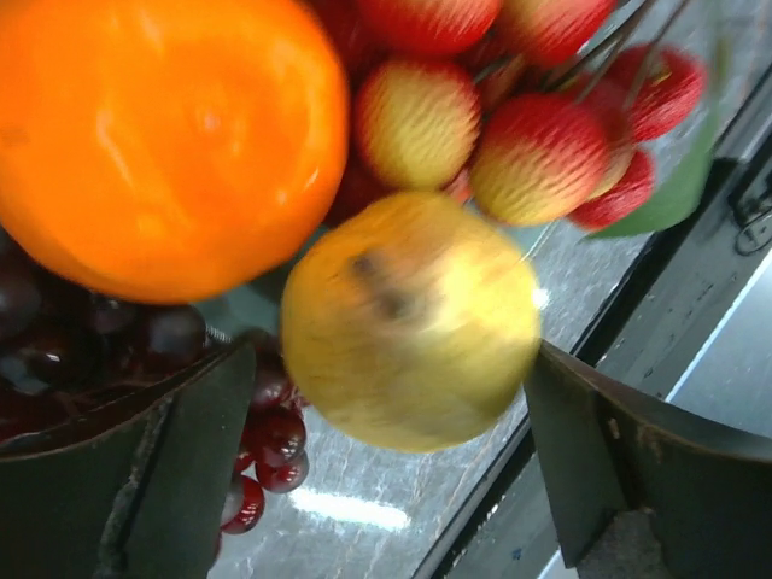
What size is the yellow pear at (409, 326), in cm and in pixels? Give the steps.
Actual size ~ 6.6 cm
Opposite edges: (330, 421), (493, 227)
Size in the image = sqrt((493 - 330)**2 + (421 - 227)**2) = 253 px
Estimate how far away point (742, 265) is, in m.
0.380
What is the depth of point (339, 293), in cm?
11.2
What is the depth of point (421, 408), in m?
0.114
